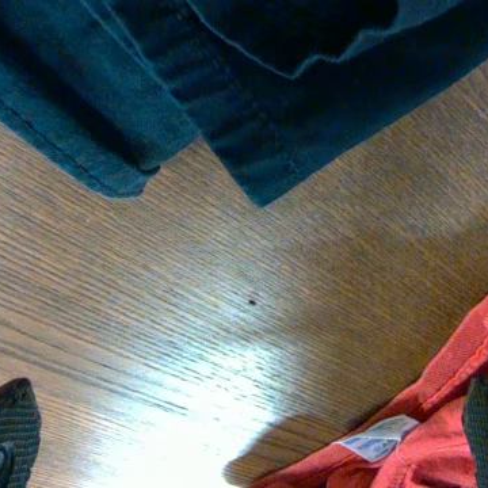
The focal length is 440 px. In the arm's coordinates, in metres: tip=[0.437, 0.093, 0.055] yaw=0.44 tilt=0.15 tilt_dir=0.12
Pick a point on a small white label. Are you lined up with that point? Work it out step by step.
Small white label: pixel (372, 442)
Where the gripper would land: (225, 253)
Error right in the image ≈ 0.066 m
Error up in the image ≈ -0.103 m
Image right, in the arm's axes = (cos(yaw), sin(yaw)) = (cos(0.44), sin(0.44)) = (0.905, 0.426)
Image up, in the arm's axes = (-sin(yaw), cos(yaw)) = (-0.426, 0.905)
Move = error right × image right + error up × image up = 0.066 × (0.905, 0.426) + (-0.103) × (-0.426, 0.905) = (0.104, -0.065) m
Goal = tip + move = (0.437, 0.093) + (0.104, -0.065) = (0.541, 0.028) m
Distance to move = √(0.104² + (-0.065)²) = 0.123 m
Lined up (within 0.02 m)? 0.123 ≥ 0.02, so no
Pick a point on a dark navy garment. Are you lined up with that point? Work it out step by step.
Dark navy garment: pixel (115, 79)
Where the gripper would land: (225, 253)
Error right in the image ≈ -0.024 m
Error up in the image ≈ 0.061 m
Image right, in the arm's axes = (cos(yaw), sin(yaw)) = (cos(0.44), sin(0.44)) = (0.905, 0.426)
Image up, in the arm's axes = (-sin(yaw), cos(yaw)) = (-0.426, 0.905)
Move = error right × image right + error up × image up = -0.024 × (0.905, 0.426) + 0.061 × (-0.426, 0.905) = (-0.048, 0.045) m
Goal = tip + move = (0.437, 0.093) + (-0.048, 0.045) = (0.389, 0.138) m
Distance to move = √((-0.048)² + 0.045²) = 0.066 m
Lined up (within 0.02 m)? 0.066 ≥ 0.02, so no
